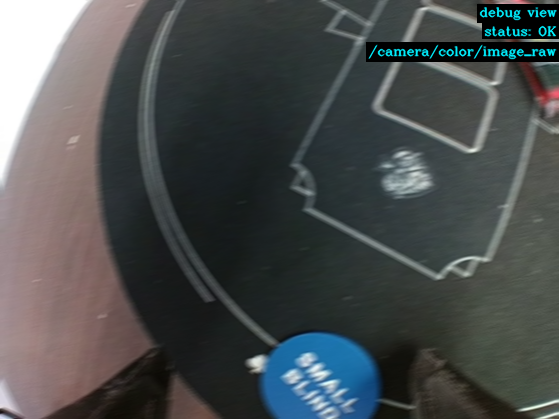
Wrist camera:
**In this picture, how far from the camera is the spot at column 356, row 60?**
0.119m

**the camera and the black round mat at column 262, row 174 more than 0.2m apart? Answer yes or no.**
no

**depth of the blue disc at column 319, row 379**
0.105m

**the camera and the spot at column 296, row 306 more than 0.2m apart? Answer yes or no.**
no

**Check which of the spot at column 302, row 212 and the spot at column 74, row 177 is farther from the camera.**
the spot at column 74, row 177

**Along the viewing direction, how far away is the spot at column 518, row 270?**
0.087m

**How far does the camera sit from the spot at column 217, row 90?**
0.141m

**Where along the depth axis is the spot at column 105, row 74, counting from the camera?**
0.188m

